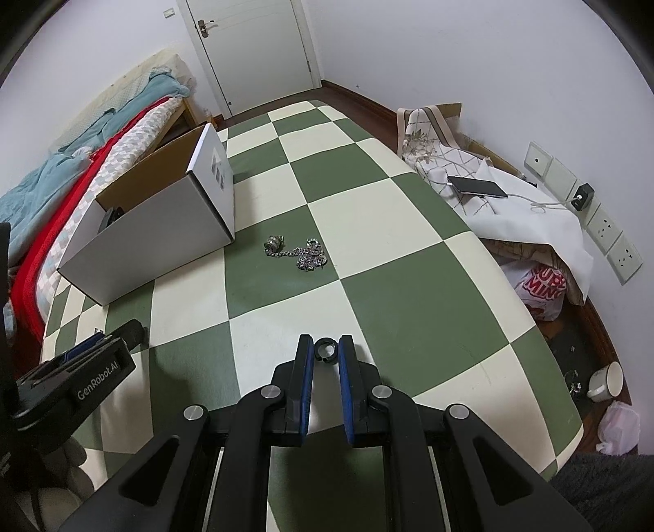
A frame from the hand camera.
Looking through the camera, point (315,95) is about 169.6 cm away.
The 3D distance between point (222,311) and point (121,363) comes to 7.8 cm.
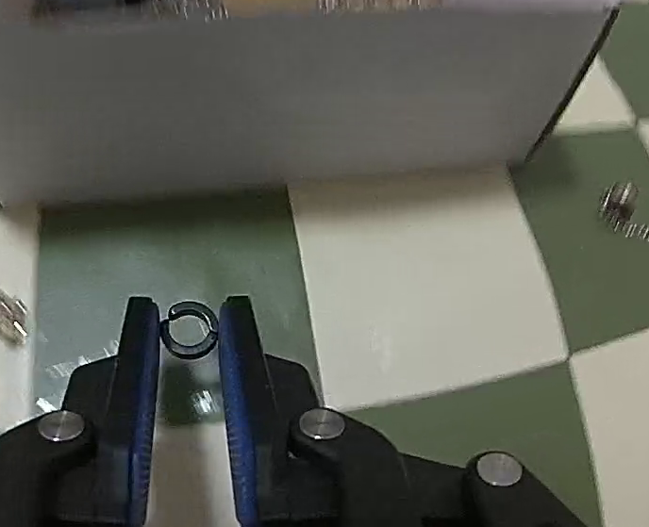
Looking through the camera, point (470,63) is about 14.0 cm away.
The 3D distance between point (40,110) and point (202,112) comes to 4.0 cm.
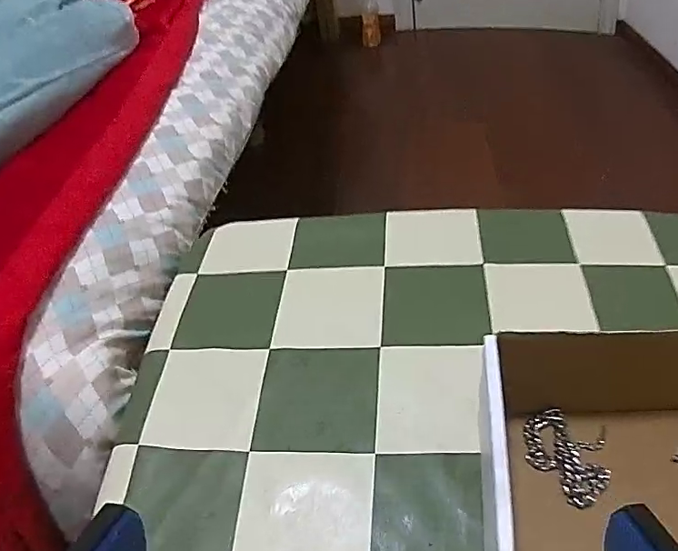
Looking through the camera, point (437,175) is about 132.0 cm away.
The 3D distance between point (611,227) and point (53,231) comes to 48.5 cm.
